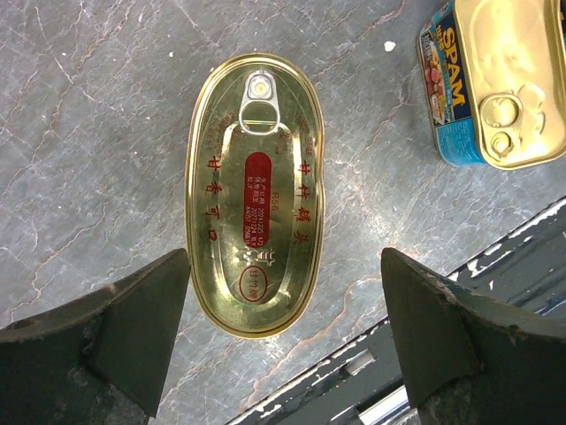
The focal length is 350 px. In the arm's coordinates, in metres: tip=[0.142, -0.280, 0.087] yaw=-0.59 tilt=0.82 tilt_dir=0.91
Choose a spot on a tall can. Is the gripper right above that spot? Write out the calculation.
Tall can: pixel (492, 53)
Spot straight below the gripper: (279, 245)
Offset right in the image ≈ 0.110 m
Offset up in the image ≈ 0.098 m
Image right, in the arm's axes = (cos(yaw), sin(yaw)) = (cos(-0.59), sin(-0.59)) = (0.831, -0.556)
Image up, in the arm's axes = (-sin(yaw), cos(yaw)) = (0.556, 0.831)
Move = offset right × image right + offset up × image up = 0.110 × (0.831, -0.556) + 0.098 × (0.556, 0.831) = (0.146, 0.020) m
Goal = tip + move = (0.142, -0.280) + (0.146, 0.020) = (0.288, -0.260) m
Distance to move = √(0.146² + 0.020²) = 0.147 m
Lined up (within 0.02 m)? 0.147 ≥ 0.02, so no
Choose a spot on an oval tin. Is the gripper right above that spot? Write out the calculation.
Oval tin: pixel (254, 212)
Spot straight below the gripper: (279, 245)
Offset right in the image ≈ -0.013 m
Offset up in the image ≈ 0.018 m
Image right, in the arm's axes = (cos(yaw), sin(yaw)) = (cos(-0.59), sin(-0.59)) = (0.831, -0.556)
Image up, in the arm's axes = (-sin(yaw), cos(yaw)) = (0.556, 0.831)
Move = offset right × image right + offset up × image up = -0.013 × (0.831, -0.556) + 0.018 × (0.556, 0.831) = (-0.001, 0.022) m
Goal = tip + move = (0.142, -0.280) + (-0.001, 0.022) = (0.141, -0.258) m
Distance to move = √((-0.001)² + 0.022²) = 0.022 m
Lined up (within 0.02 m)? 0.022 ≥ 0.02, so no
